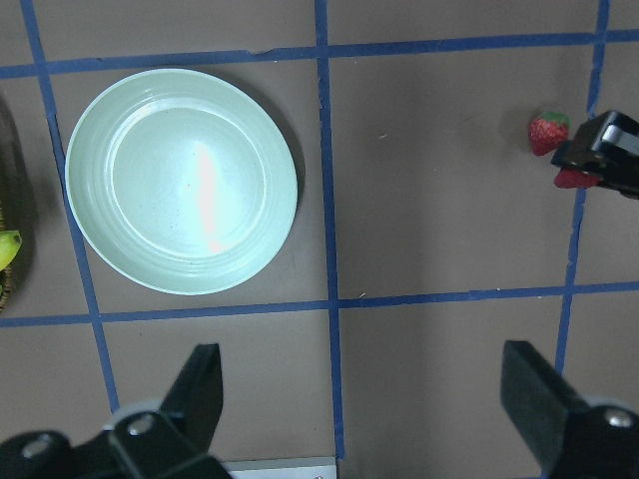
What would it take, sideways and vertically, for the arm to point at the strawberry at (549, 129), in cm? Format: JSON Count right and up as positive.
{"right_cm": 17, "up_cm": 8}

How far off is the strawberry at (549, 129) from whoever took this picture, in cm? Format: JSON
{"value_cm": 39}

